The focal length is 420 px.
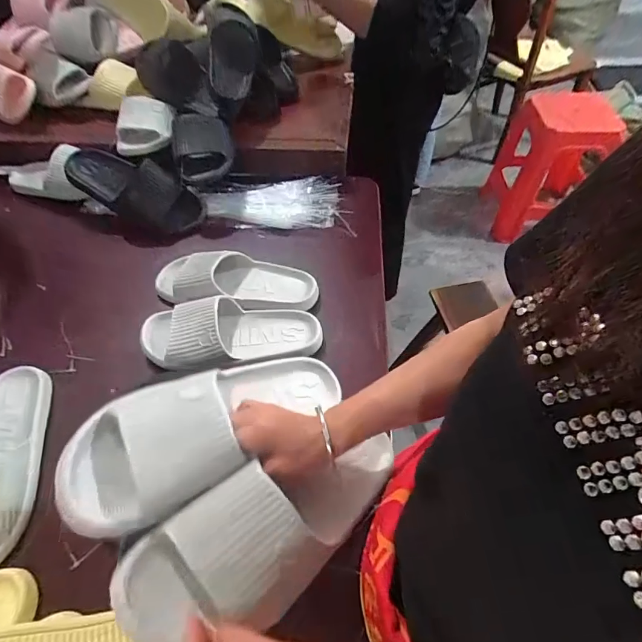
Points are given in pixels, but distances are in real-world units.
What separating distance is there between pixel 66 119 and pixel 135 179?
0.305 meters

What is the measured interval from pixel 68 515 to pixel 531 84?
2099 millimetres

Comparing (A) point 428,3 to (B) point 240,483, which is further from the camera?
(A) point 428,3

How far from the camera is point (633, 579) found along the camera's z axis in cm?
14.4

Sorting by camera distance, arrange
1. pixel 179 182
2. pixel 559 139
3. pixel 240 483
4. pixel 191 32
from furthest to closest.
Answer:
1. pixel 559 139
2. pixel 191 32
3. pixel 179 182
4. pixel 240 483

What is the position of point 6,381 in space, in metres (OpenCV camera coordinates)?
(-0.452, 0.086, 0.605)

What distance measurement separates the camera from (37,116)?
0.935 metres

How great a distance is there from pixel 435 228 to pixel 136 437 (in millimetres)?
1699

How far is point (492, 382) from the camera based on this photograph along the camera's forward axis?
1.226 feet

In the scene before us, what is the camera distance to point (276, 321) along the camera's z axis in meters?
0.662

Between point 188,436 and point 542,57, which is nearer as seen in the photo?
point 188,436

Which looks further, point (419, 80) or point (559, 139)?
point (559, 139)

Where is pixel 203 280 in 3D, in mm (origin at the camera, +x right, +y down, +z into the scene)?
(-187, -64, 671)

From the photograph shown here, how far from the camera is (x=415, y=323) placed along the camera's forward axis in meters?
1.522

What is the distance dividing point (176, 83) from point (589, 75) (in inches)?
65.47

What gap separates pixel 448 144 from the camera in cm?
194.4

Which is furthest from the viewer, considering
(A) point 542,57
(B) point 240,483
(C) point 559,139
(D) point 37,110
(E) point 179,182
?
(A) point 542,57

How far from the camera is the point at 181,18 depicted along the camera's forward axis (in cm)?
99.1

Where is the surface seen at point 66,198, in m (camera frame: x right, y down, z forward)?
(-0.509, -0.245, 0.842)

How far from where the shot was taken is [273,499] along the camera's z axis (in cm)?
34.6

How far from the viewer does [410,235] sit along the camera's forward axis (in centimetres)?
180.3

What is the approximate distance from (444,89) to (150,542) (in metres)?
1.120

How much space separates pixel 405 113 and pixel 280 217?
1.574ft
